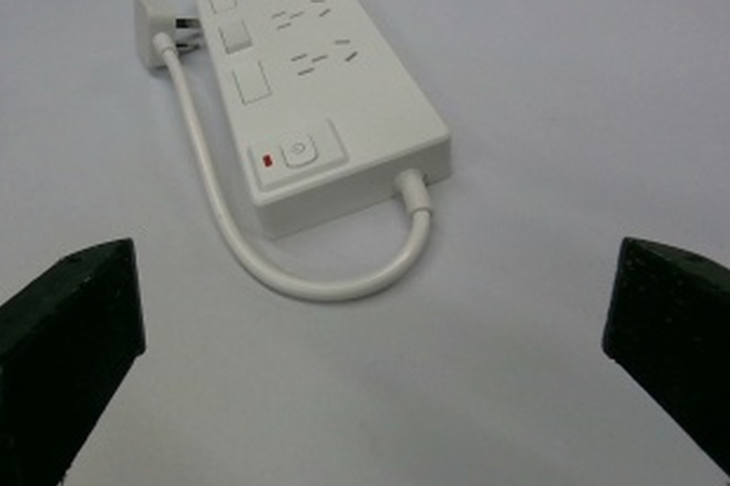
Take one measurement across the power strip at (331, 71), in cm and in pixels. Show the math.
Actual span ≈ 8.4 cm
Endpoints: (225, 107), (392, 51)
Span in the image = √((392 - 225)² + (107 - 51)²) = 176 px
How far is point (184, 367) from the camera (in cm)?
19.3
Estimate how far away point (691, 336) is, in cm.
7.6
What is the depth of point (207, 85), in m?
0.30
